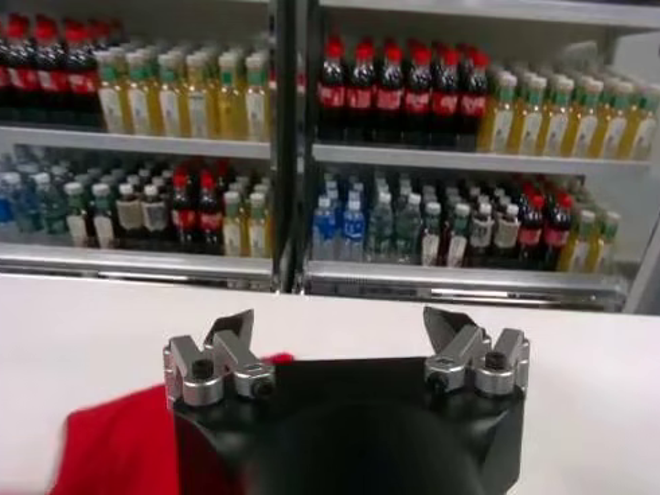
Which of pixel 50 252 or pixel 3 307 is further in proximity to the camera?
pixel 50 252

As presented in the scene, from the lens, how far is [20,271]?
1.237 meters

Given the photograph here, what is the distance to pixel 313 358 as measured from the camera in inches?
13.68

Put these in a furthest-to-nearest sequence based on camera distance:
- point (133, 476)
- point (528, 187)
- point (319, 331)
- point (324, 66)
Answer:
point (528, 187)
point (324, 66)
point (319, 331)
point (133, 476)

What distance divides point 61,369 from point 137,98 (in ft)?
3.134

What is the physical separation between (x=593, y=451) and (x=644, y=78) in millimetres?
1328

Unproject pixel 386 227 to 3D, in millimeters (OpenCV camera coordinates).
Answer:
(156, -53, 1219)

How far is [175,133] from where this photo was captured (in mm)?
1152

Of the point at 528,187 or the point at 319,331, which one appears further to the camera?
the point at 528,187

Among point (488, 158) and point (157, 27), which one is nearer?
point (488, 158)

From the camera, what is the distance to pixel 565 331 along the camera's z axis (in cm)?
38.3

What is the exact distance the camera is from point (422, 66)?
3.517ft

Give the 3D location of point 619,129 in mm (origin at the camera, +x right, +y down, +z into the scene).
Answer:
(730, -297, 1087)

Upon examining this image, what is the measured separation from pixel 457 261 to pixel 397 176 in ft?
1.054

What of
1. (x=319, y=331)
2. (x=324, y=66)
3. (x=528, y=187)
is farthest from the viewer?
(x=528, y=187)

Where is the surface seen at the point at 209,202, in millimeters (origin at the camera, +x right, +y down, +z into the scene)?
(-323, -121, 1212)

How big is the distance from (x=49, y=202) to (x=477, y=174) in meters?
1.237

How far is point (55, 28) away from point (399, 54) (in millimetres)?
854

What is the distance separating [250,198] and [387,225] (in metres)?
0.378

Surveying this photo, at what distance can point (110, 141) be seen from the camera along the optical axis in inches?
44.44

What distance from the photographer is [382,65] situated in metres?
1.103

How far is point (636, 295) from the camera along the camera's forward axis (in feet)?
3.531

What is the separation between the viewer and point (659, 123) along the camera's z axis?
3.554 feet
